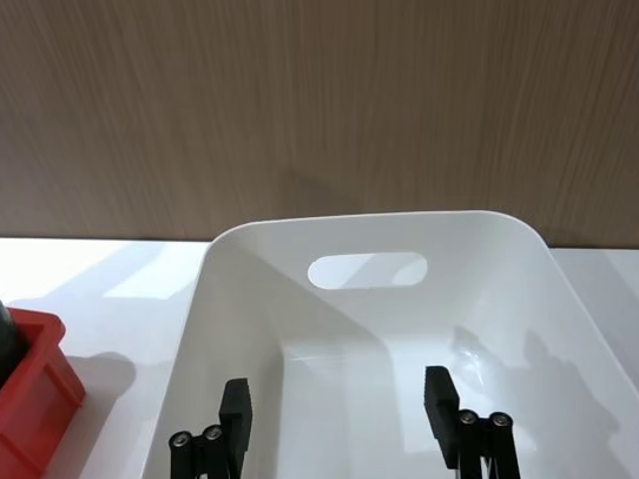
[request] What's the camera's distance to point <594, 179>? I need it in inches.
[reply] ~14.6 inches
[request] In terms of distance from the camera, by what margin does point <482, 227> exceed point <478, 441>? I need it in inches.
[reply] ~6.0 inches
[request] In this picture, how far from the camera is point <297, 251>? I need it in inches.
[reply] ~11.9 inches
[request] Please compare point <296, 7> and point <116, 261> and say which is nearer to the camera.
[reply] point <296, 7>
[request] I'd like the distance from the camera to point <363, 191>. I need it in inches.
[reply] ~15.9 inches
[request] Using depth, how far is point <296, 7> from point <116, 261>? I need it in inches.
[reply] ~11.3 inches
